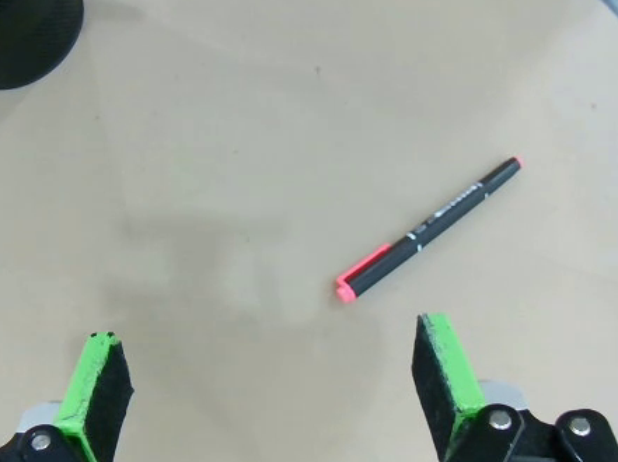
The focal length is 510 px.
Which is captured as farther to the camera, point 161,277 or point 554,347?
point 554,347

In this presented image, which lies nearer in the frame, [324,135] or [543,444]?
[543,444]

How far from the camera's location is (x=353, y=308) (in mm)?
254

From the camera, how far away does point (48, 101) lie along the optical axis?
0.229 m

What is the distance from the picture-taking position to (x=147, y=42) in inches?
9.56

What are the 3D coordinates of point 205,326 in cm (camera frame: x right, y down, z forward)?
(-4.9, 4.6, 23.8)

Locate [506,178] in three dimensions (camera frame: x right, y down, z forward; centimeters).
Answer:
(11.1, -2.9, 27.0)

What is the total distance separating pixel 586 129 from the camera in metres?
0.299

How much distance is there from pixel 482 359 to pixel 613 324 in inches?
4.24

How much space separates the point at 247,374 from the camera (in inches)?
9.46

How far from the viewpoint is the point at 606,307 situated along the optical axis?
0.292m

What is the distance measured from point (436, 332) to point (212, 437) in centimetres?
15.7

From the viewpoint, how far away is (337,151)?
25.9 cm

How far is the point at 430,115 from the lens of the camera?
0.896ft

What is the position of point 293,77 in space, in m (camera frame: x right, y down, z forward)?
(-0.007, -0.080, 0.258)

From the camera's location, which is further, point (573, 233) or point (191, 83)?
point (573, 233)

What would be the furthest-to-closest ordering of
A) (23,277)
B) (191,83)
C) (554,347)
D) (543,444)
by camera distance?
(554,347) > (191,83) > (23,277) > (543,444)

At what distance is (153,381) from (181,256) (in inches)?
2.46

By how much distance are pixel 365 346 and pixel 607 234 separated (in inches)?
7.16

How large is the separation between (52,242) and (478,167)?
0.755 feet

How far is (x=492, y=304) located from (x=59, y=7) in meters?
0.271

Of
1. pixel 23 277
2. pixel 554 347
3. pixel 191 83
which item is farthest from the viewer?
pixel 554 347

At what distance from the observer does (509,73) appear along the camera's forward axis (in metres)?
0.288
